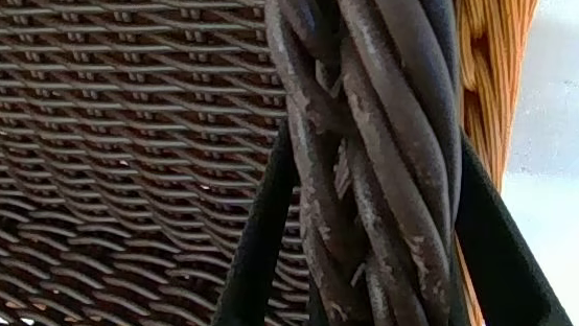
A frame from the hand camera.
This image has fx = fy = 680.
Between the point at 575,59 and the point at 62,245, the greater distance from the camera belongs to the point at 62,245.
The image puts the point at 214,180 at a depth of 0.26 m.
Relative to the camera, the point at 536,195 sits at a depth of 0.27 m.
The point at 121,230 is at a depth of 0.28 m.
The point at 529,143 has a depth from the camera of 0.26 m.
